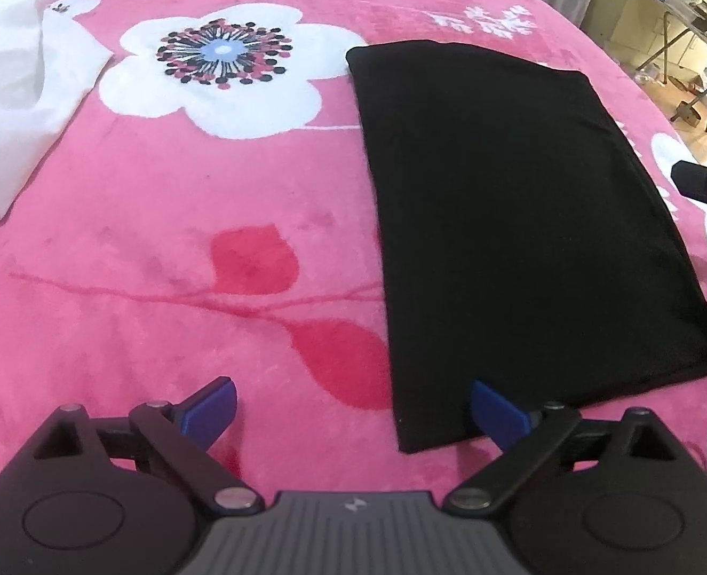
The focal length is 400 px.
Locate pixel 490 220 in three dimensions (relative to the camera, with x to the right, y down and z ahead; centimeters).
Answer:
(7.6, -3.7, 21.0)

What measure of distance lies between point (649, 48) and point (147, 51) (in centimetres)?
223.7

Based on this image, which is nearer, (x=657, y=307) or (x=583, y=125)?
(x=657, y=307)

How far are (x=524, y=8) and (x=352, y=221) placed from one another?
0.439 metres

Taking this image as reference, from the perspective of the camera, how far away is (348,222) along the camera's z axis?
215 millimetres

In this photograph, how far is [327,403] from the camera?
0.556ft

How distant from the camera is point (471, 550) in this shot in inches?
1.94

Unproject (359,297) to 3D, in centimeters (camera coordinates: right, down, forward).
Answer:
(0.3, 0.5, 19.4)

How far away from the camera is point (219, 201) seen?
21.5cm

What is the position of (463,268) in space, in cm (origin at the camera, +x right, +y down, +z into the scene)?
(5.6, -0.9, 19.6)

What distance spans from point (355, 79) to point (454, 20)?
18.8 centimetres

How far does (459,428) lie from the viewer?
0.163 meters

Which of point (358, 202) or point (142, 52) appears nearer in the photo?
point (358, 202)

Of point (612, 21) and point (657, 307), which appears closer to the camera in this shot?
point (657, 307)

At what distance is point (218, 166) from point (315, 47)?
16.0 cm

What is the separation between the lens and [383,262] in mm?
201

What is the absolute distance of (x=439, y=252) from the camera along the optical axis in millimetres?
200

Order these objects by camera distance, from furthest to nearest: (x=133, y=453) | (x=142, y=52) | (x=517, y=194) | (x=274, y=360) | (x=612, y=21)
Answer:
(x=612, y=21) → (x=142, y=52) → (x=517, y=194) → (x=274, y=360) → (x=133, y=453)

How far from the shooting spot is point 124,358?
166 mm

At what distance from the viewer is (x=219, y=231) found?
20.6 centimetres

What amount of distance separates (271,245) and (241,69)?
17.8 cm

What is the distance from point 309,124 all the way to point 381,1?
0.795 ft

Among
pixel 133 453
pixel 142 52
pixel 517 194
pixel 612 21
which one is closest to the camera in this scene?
pixel 133 453
